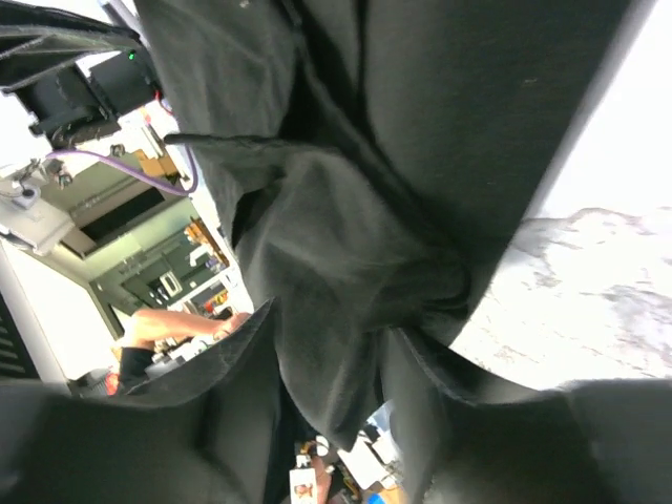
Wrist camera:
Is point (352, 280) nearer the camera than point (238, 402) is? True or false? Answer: False.
